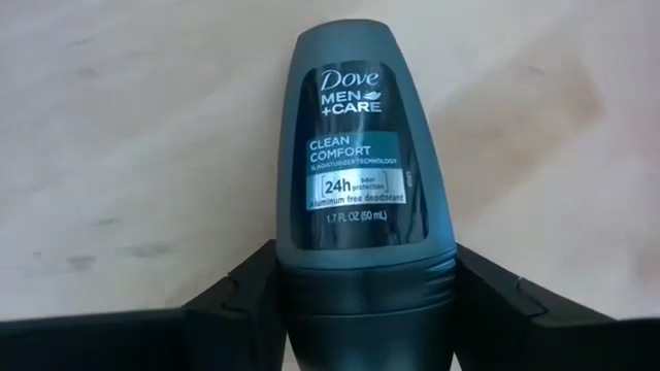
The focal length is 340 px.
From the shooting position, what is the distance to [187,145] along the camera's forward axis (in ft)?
0.347

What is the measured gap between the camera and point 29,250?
0.094 meters

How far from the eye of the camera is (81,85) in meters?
0.097

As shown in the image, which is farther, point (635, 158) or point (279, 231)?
point (635, 158)

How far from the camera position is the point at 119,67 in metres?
0.099

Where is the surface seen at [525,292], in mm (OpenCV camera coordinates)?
(39, 21, 67)

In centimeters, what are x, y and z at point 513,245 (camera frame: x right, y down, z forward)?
(8.0, 2.5, 14.7)

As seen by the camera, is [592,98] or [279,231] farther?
[592,98]

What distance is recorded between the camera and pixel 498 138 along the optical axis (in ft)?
0.469

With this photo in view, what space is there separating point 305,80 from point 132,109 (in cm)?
5.6

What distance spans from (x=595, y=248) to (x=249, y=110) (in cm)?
17.5

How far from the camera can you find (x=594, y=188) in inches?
6.36

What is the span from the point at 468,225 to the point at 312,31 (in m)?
0.098

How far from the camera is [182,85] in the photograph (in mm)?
105

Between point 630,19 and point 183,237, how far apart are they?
228 millimetres

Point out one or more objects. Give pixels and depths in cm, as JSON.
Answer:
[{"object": "label", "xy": [363, 229], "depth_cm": 7.4}, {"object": "dark grey Dove roll-on deodorant", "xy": [366, 155], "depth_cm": 7.8}]

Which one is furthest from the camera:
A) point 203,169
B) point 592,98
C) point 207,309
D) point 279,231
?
point 592,98

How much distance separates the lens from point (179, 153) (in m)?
0.105
